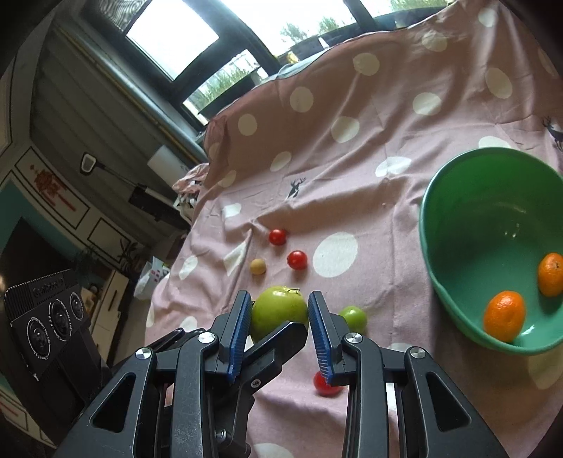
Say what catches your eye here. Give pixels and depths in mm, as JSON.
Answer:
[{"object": "cloth", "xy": [352, 176], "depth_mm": 351}]

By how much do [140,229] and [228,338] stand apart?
235.5cm

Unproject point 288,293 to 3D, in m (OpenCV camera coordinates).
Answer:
(0.004, 0.029, 0.121)

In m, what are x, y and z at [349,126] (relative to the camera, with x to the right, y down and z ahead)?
(0.152, -0.253, 0.412)

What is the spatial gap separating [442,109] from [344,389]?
495 millimetres

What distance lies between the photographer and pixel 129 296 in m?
1.730

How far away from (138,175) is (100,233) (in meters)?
1.008

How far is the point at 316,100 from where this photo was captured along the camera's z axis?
46.2 cm

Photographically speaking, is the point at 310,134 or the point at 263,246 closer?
the point at 263,246

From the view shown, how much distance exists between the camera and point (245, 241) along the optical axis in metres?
0.380

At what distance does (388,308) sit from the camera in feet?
0.633

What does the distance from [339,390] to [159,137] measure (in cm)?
142.2

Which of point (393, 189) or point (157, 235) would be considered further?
point (157, 235)

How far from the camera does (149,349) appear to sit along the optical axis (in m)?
0.065

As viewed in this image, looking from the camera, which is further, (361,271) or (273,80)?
(273,80)

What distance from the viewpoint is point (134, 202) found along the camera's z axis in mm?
1181

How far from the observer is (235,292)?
333mm

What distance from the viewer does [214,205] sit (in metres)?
0.626
